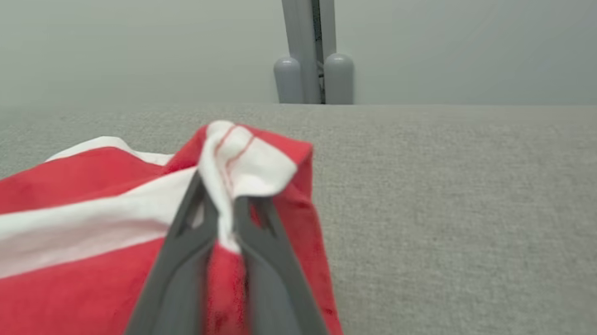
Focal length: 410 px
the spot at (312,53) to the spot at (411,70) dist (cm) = 13.1
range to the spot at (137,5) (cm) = 54.5
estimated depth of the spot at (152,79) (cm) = 63.9
